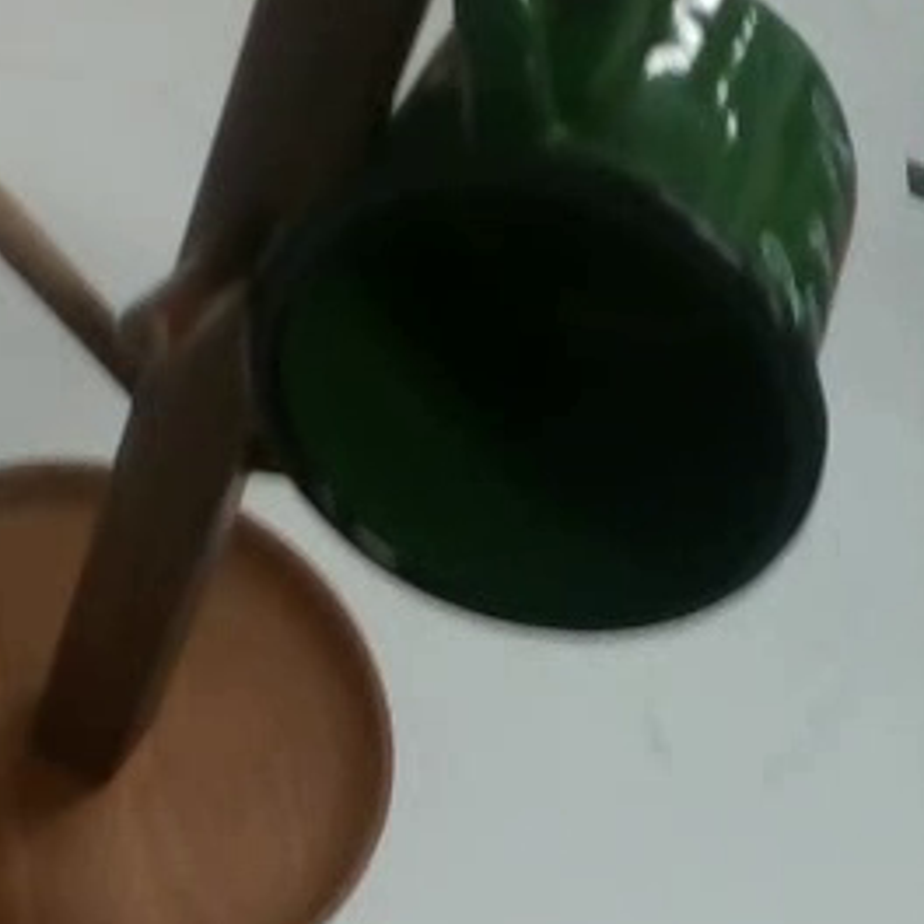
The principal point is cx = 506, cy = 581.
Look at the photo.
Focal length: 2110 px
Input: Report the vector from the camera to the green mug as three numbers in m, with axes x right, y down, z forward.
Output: [0.006, -0.044, 0.380]
